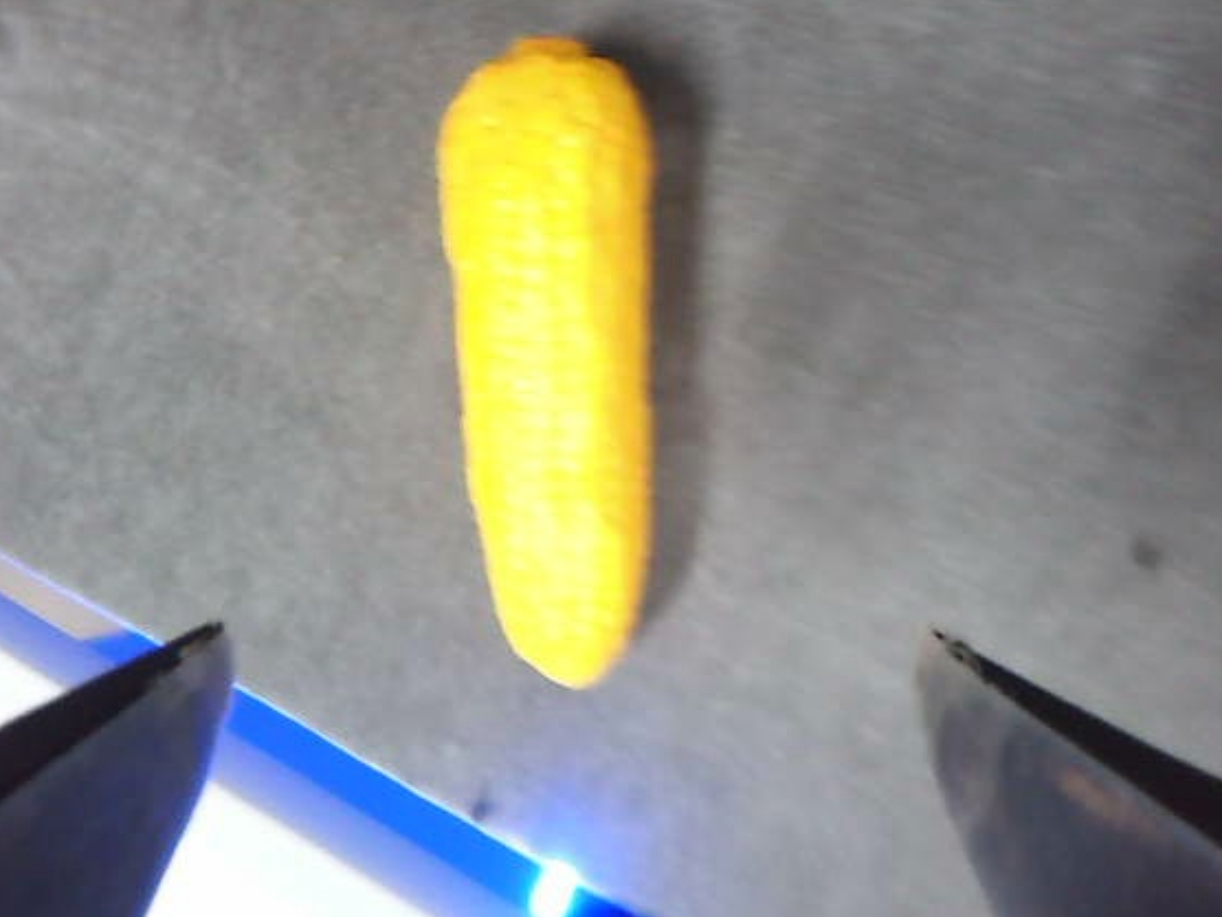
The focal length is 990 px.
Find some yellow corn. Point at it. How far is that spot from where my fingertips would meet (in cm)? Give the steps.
Where the fingertips would meet: pixel (601, 699), depth ≈ 12.3 cm
Yellow corn: pixel (543, 139), depth ≈ 19.5 cm
Forward = object depth - fingertip depth = 19.5 - 12.3 = 7.2 cm
Right of the fingertips ≈ -1.1 cm
Down from the fingertips ≈ -9.3 cm
Distance = sqrt(forward^2 + right^2 + down^2) = sqrt(7.2^2 + (-1.1)^2 + (-9.3)^2) = 11.8 cm
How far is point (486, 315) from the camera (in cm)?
20.5
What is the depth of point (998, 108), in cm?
20.9
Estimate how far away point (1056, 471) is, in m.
0.213
